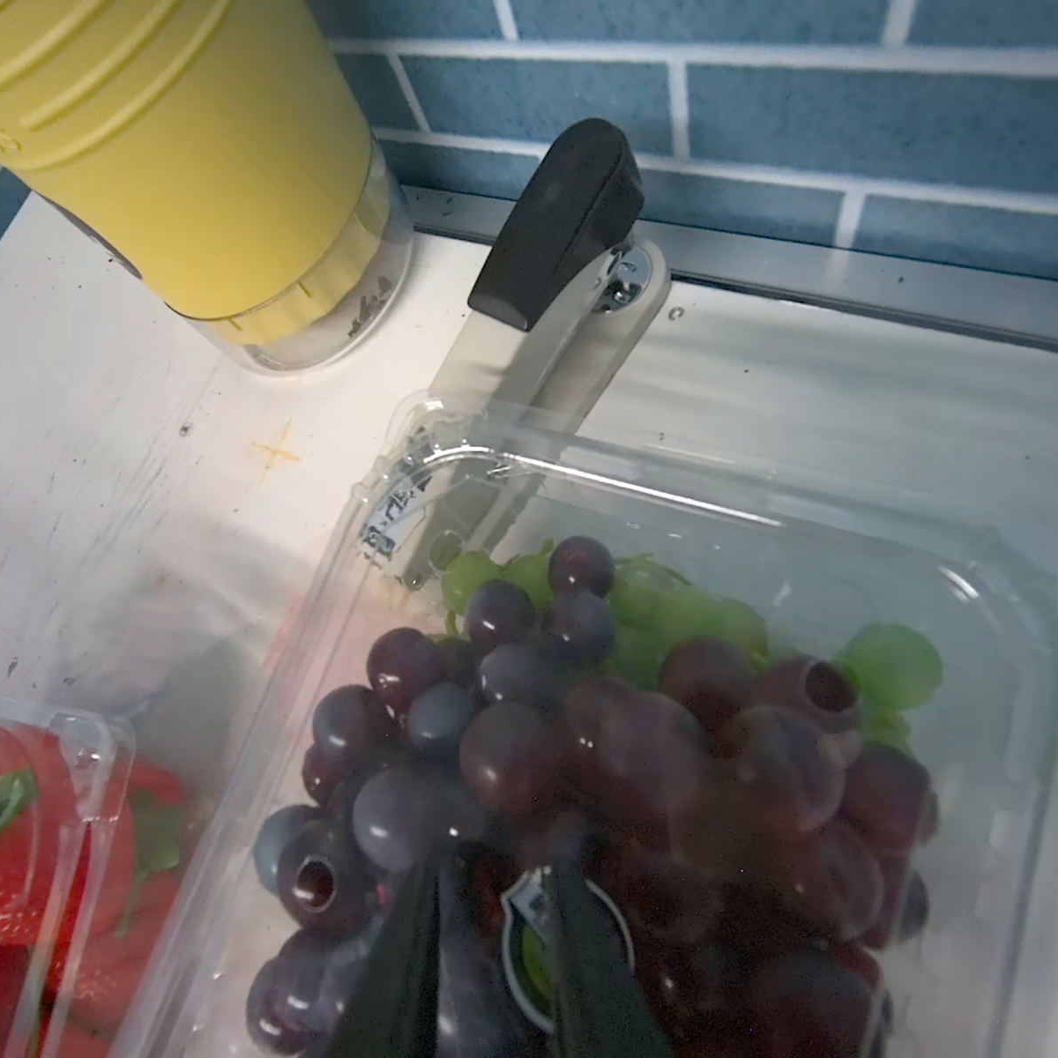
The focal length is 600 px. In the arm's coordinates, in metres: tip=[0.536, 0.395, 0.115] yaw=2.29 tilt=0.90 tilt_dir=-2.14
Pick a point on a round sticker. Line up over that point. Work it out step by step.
Round sticker: pixel (529, 934)
Where the gripper would land: (491, 884)
Error right in the image ≈ 0.006 m
Error up in the image ≈ -0.007 m
Image right, in the arm's axes = (cos(yaw), sin(yaw)) = (cos(2.29), sin(2.29)) = (-0.659, 0.752)
Image up, in the arm's axes = (-sin(yaw), cos(yaw)) = (-0.752, -0.659)
Move = error right × image right + error up × image up = 0.006 × (-0.659, 0.752) + (-0.007) × (-0.752, -0.659) = (0.001, 0.009) m
Goal = tip + move = (0.536, 0.395) + (0.001, 0.009) = (0.537, 0.404) m
Distance to move = √(0.001² + 0.009²) = 0.009 m
Lined up already (within 0.02 m)? 0.009 < 0.02, so yes
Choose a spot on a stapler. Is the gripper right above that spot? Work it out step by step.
Stapler: pixel (548, 303)
Where the gripper would land: (491, 884)
Error right in the image ≈ 0.007 m
Error up in the image ≈ 0.145 m
Image right, in the arm's axes = (cos(yaw), sin(yaw)) = (cos(2.29), sin(2.29)) = (-0.659, 0.752)
Image up, in the arm's axes = (-sin(yaw), cos(yaw)) = (-0.752, -0.659)
Move = error right × image right + error up × image up = 0.007 × (-0.659, 0.752) + 0.145 × (-0.752, -0.659) = (-0.114, -0.090) m
Goal = tip + move = (0.536, 0.395) + (-0.114, -0.090) = (0.422, 0.305) m
Distance to move = √((-0.114)² + (-0.090)²) = 0.145 m
Lined up (within 0.02 m)? 0.145 ≥ 0.02, so no
